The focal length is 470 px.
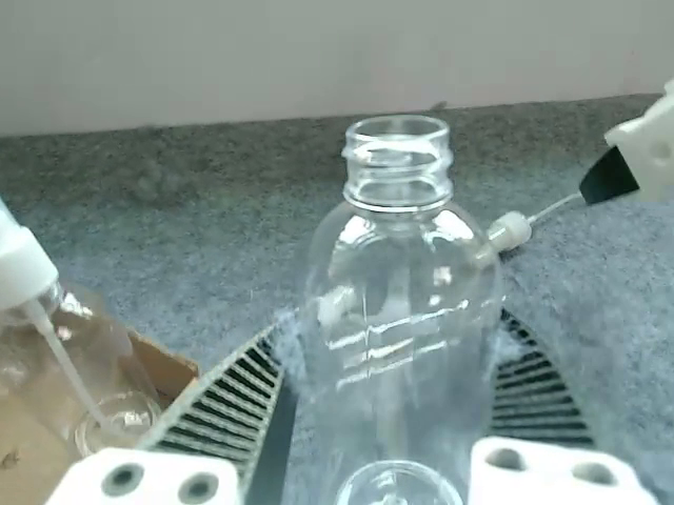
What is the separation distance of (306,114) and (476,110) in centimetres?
15.9

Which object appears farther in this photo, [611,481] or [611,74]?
[611,74]

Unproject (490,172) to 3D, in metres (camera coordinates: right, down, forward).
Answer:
(0.124, -0.064, 0.384)

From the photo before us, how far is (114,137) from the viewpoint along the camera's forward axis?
15.41 inches

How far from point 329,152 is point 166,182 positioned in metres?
0.130

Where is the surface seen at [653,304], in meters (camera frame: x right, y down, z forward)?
(0.194, 0.032, 0.292)

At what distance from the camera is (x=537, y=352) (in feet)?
0.332

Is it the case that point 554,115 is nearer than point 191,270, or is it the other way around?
point 191,270

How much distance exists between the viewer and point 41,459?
0.689 feet

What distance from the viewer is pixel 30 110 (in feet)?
1.243

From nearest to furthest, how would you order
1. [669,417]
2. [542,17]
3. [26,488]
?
[26,488] → [669,417] → [542,17]

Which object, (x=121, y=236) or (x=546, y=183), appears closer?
(x=121, y=236)

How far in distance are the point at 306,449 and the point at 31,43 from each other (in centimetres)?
34.3

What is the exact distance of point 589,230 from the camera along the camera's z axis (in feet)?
1.112

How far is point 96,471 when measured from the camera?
7.5 cm

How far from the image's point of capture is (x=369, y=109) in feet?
1.442

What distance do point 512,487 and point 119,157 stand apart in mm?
377

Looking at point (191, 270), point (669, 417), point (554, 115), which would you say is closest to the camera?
point (669, 417)

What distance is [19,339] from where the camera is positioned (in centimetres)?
14.9

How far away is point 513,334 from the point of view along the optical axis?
4.26 inches

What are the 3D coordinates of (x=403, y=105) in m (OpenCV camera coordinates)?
(0.063, -0.136, 0.445)

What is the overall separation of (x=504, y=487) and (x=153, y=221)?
0.300 metres

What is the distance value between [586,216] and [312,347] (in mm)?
307
